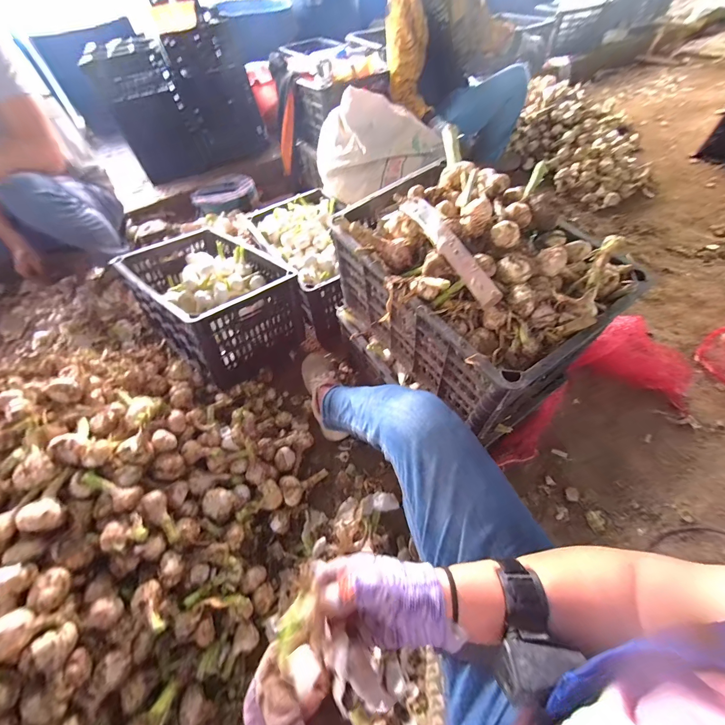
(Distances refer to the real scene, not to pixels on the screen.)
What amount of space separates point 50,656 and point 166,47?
183.4 cm

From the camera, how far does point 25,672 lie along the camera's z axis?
0.444 m

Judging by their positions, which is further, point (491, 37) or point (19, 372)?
point (491, 37)

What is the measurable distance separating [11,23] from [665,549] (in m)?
3.282

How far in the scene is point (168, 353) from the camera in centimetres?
94.4

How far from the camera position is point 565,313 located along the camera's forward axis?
427 millimetres

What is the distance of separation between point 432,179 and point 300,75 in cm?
81.8

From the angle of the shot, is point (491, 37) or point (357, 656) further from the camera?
point (491, 37)

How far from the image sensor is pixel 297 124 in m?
1.214

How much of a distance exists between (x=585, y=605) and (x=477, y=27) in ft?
6.108

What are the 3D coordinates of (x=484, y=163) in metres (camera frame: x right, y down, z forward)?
(0.522, -0.853, 1.368)

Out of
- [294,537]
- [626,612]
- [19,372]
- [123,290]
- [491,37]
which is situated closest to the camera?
[626,612]

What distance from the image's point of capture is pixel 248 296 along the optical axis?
2.478 ft

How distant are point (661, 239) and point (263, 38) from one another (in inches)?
97.92

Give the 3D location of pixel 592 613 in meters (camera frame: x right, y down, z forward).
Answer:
(0.192, 0.210, 0.267)

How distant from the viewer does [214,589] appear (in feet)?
1.909

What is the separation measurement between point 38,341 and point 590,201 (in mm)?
2053

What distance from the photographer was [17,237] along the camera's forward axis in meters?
0.961

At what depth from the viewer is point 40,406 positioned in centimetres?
62.0

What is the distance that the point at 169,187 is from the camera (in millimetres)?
1404

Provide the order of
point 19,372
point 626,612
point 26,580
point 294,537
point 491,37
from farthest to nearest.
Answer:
point 491,37 → point 19,372 → point 294,537 → point 26,580 → point 626,612

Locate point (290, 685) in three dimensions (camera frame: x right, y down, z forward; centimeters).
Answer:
(-5.7, 25.6, 25.3)
